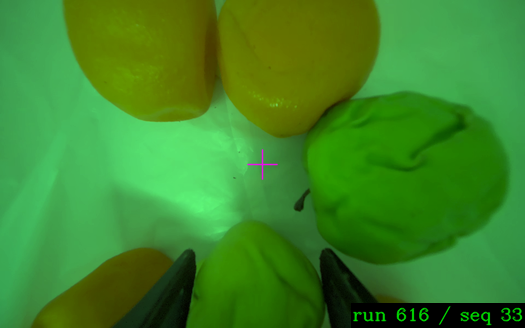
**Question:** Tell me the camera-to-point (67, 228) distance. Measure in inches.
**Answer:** About 6.0 inches from the camera.

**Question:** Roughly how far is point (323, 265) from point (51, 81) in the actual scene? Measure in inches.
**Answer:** approx 9.3 inches

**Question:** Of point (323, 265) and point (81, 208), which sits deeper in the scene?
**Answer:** The farther one is point (81, 208).

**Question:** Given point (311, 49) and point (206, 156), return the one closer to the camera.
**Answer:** Point (311, 49).

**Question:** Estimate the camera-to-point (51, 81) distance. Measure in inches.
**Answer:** It's about 6.0 inches away.

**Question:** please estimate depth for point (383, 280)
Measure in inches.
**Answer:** I'd say 4.6 inches.

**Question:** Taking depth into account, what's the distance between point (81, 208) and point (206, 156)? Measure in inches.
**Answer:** 4.5 inches or so.

